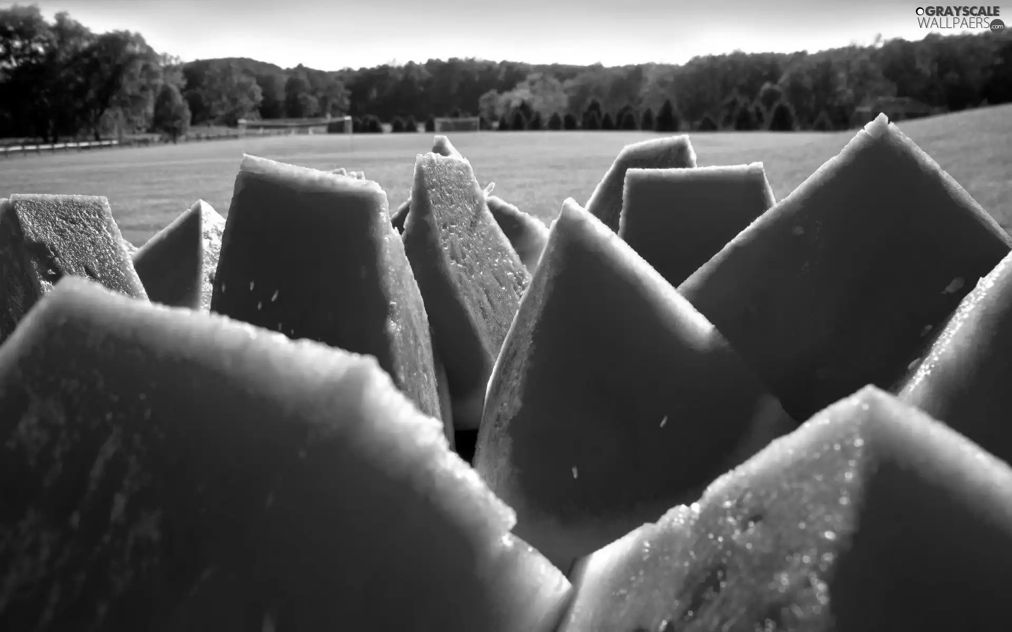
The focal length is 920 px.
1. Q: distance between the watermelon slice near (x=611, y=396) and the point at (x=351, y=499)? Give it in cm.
7.6 cm
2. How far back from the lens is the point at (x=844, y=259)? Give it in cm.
25.5 cm
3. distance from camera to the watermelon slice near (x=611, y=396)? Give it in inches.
10.0 in
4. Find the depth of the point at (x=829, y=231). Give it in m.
0.255 m
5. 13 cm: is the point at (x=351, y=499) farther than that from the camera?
yes
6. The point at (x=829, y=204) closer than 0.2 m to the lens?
no
